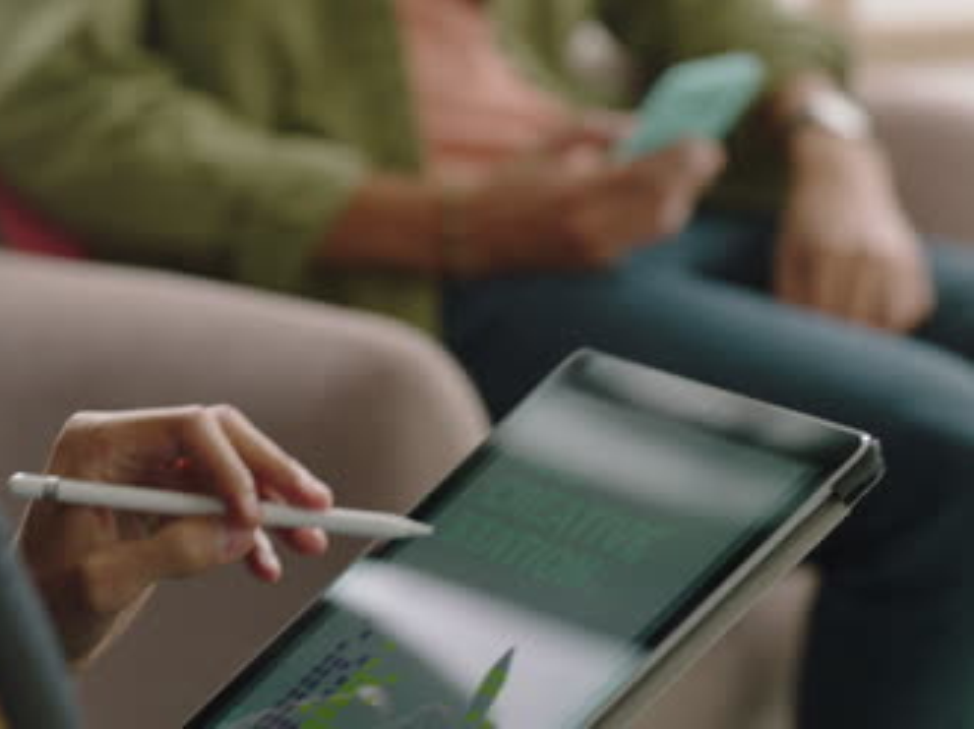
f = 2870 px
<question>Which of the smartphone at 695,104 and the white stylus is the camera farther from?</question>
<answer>smartphone</answer>
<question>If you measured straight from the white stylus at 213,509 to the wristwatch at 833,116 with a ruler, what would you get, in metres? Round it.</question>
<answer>1.0</answer>
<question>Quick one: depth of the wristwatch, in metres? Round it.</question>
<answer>2.0</answer>
